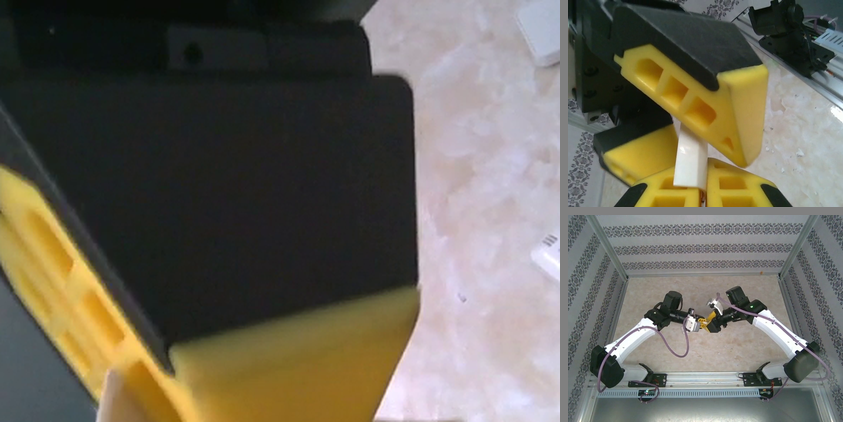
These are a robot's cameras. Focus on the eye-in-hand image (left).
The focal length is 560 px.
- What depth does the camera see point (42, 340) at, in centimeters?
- The camera is 52.5 cm from point (42, 340).
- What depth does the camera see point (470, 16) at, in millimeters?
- Around 457 mm.
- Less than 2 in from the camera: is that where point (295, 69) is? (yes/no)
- no
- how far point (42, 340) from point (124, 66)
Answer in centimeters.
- My estimate is 51.0 cm.
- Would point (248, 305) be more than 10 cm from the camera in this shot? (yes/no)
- no
